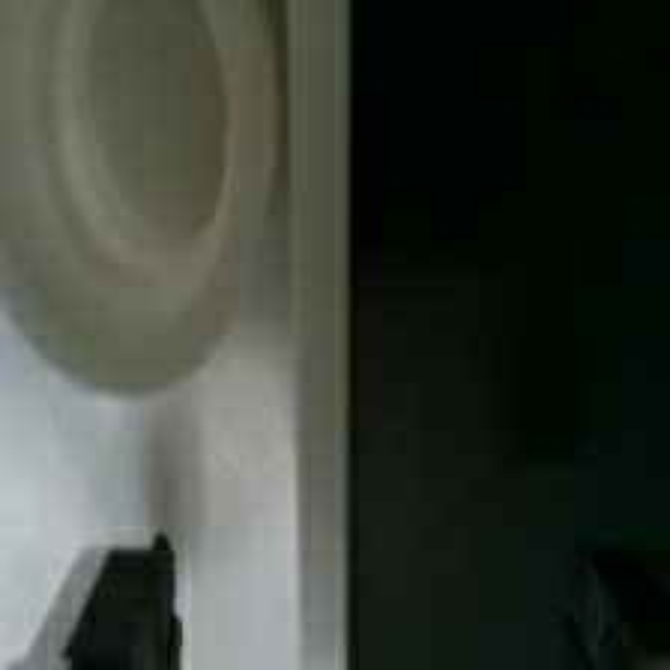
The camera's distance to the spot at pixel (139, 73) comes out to 10.7 centimetres.
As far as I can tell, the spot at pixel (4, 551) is 12.3 centimetres from the camera.
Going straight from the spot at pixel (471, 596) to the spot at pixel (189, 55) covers 10.2 centimetres.
